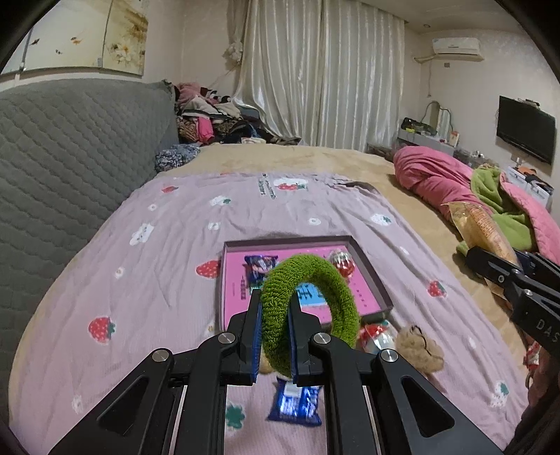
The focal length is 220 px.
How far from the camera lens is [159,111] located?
1.116 meters

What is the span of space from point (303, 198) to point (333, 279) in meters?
0.601

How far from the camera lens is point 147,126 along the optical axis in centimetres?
96.2

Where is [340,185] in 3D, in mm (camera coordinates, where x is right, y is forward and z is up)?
(244, 847, 171)

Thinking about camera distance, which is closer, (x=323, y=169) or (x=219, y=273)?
(x=219, y=273)

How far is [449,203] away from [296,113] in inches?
87.09

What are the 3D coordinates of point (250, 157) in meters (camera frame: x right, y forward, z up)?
(-0.171, 1.236, 0.419)

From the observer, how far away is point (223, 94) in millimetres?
2191

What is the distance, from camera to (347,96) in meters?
2.340

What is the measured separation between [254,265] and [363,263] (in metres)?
0.240

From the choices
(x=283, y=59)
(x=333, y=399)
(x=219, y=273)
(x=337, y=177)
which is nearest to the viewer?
(x=333, y=399)

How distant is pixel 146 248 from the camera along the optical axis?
464 millimetres

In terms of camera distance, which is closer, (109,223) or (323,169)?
(109,223)

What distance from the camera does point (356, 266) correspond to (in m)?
0.460

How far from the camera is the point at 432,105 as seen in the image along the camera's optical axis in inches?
94.58

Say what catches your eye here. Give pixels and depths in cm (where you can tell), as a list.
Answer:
- strawberry-print sheet (140, 280): 37.6 cm
- blue packet (259, 266): 42.1 cm
- brown plush toy (420, 347): 23.3 cm
- shallow tray (373, 277): 41.4 cm
- red foil sweet (342, 262): 41.0 cm
- grey quilted headboard (70, 157)

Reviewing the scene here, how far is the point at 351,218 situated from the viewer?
2.061 feet

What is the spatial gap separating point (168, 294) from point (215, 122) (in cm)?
171.3
